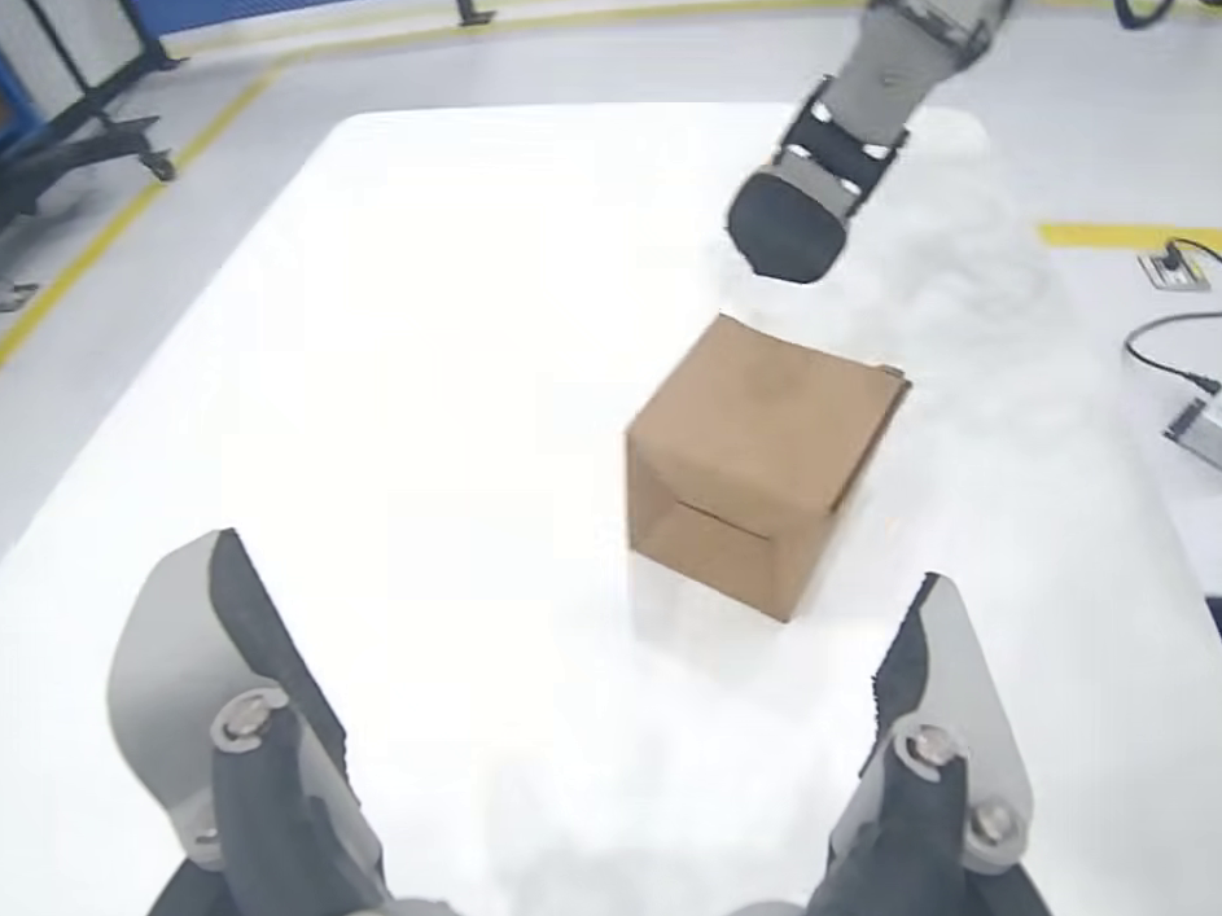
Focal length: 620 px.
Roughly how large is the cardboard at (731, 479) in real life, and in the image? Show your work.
Real size ≈ 10.5 cm
Edges: (684, 573), (799, 346)
Size in the image = √((799 - 684)² + (573 - 346)²) = 254 px
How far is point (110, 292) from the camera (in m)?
1.630
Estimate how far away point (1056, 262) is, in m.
1.296
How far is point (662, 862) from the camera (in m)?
0.217
